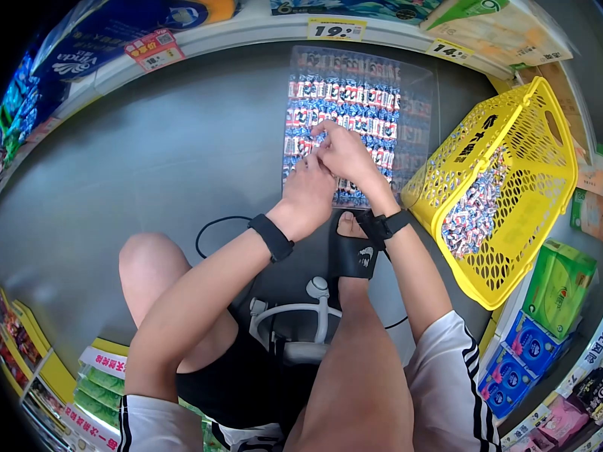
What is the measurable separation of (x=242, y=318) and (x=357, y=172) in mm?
491

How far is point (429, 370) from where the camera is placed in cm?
23.0

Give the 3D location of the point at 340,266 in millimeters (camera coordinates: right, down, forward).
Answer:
(86, 91, 508)

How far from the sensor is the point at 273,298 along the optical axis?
0.57 metres

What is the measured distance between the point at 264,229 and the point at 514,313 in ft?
2.75

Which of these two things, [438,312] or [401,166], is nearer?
[438,312]

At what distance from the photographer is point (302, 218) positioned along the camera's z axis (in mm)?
284

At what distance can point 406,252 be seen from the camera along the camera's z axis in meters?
0.29

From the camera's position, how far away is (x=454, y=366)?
0.666ft

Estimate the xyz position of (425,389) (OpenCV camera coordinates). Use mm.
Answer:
(159, 220, 218)

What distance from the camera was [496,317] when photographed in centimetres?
60.2

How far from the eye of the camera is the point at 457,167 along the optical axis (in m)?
0.33

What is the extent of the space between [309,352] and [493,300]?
409 mm

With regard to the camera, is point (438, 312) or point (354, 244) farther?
point (354, 244)

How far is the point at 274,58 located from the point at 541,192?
72.4cm

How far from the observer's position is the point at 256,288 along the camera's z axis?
58.1cm

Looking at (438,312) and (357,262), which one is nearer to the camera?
(438,312)

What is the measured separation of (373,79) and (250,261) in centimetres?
44.4

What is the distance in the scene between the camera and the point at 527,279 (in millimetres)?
445

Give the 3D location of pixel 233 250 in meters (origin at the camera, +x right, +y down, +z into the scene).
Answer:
(-0.078, 0.027, 0.255)

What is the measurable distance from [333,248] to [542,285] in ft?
2.23
